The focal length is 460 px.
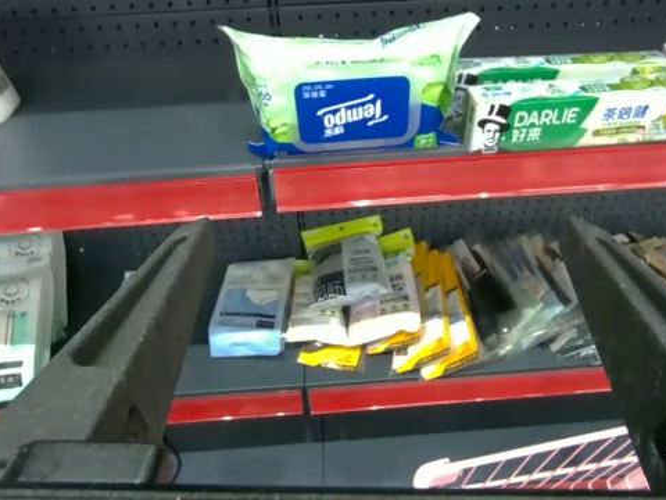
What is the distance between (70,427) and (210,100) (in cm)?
50.8

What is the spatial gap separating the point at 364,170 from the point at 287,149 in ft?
0.227

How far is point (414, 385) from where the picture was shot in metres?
0.722

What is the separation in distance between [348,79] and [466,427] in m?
1.014

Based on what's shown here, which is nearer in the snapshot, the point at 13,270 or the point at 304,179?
the point at 304,179

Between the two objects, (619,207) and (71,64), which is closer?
(71,64)

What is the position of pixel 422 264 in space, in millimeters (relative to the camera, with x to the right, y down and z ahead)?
(166, 27, 855)

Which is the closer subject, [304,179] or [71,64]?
[304,179]

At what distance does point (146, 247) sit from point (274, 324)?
0.997 feet

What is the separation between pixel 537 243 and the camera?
2.897ft

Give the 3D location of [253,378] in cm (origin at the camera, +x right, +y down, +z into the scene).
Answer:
(-12.9, 20.6, 74.3)

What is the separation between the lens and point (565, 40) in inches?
23.97

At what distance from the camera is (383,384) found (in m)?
0.724

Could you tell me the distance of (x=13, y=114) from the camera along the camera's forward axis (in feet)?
1.729

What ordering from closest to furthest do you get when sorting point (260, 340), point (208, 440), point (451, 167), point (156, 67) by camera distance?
1. point (451, 167)
2. point (156, 67)
3. point (260, 340)
4. point (208, 440)

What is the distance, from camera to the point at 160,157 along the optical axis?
43.6 cm

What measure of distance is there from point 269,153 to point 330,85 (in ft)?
0.286

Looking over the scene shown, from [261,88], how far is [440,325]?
496 mm

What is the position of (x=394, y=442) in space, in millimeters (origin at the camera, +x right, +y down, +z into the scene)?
(148, 465, 1108)

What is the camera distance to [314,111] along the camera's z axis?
0.375 meters

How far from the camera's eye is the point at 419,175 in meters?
0.408

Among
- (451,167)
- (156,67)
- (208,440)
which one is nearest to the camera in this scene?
(451,167)

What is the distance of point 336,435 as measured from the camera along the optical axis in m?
1.114
